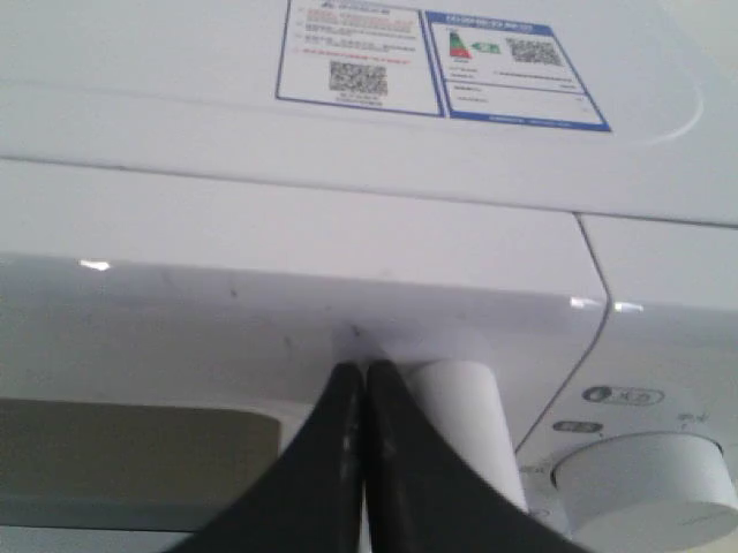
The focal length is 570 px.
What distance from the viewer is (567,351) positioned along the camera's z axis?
0.123m

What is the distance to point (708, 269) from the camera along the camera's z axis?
12.5 centimetres

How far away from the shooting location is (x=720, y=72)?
194 mm

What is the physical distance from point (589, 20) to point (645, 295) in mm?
135

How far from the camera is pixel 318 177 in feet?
0.422

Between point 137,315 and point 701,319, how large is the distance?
0.373 ft

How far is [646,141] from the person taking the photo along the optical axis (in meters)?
0.156

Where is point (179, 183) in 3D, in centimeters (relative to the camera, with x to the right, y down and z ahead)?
(-4.0, -1.5, 12.2)

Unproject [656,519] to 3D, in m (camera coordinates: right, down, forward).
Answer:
(0.074, 0.068, 0.146)

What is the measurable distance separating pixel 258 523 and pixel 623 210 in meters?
0.109

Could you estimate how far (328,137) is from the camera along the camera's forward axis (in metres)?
0.139

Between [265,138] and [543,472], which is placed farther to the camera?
[543,472]

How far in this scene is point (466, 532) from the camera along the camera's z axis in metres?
0.062

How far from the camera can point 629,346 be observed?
122 millimetres

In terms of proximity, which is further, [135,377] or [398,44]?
[398,44]

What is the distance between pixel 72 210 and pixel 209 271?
1.22 inches

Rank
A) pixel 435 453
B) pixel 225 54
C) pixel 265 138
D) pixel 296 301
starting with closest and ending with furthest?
pixel 435 453 < pixel 296 301 < pixel 265 138 < pixel 225 54

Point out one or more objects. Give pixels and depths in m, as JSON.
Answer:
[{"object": "handle", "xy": [456, 421], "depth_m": 0.114}]
